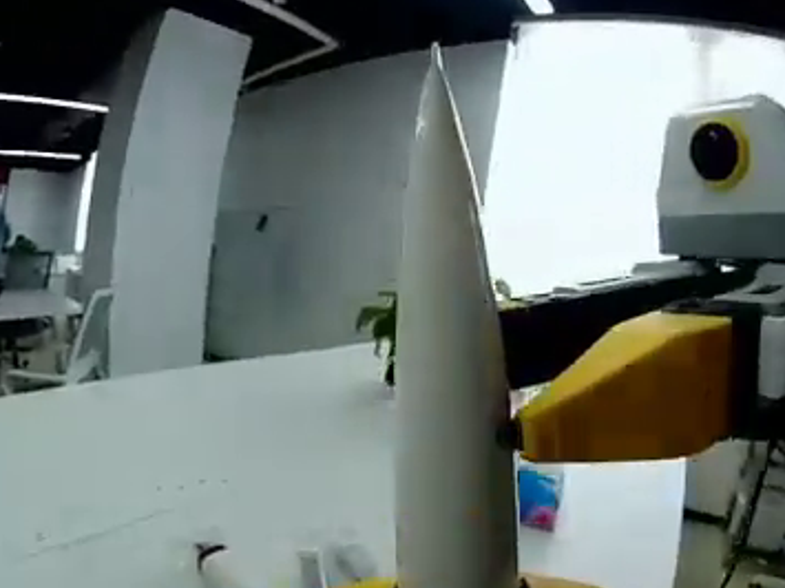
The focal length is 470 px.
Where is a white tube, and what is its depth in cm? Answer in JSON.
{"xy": [456, 513], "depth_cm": 8.7}
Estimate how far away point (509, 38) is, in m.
2.387
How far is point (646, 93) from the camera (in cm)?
211.5
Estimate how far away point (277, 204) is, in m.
3.239
